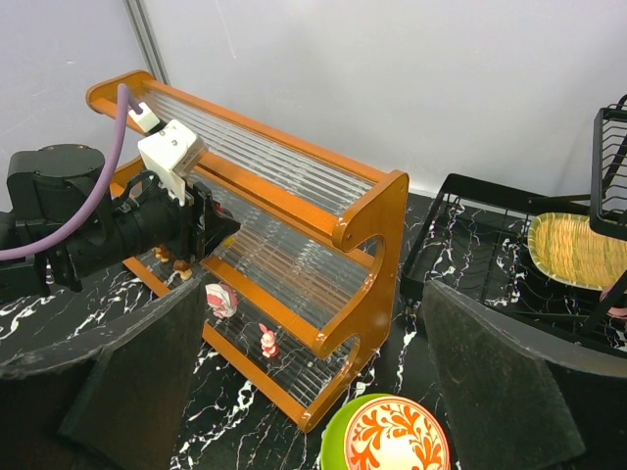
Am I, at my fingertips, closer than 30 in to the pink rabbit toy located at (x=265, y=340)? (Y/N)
Y
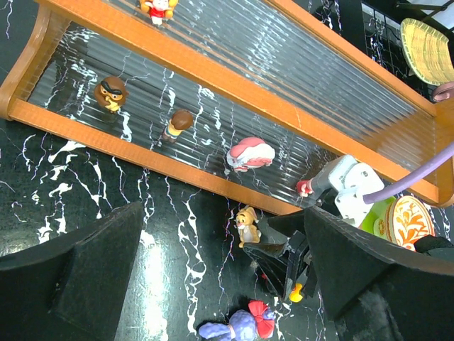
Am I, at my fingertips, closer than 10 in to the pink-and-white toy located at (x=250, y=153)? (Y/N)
Y
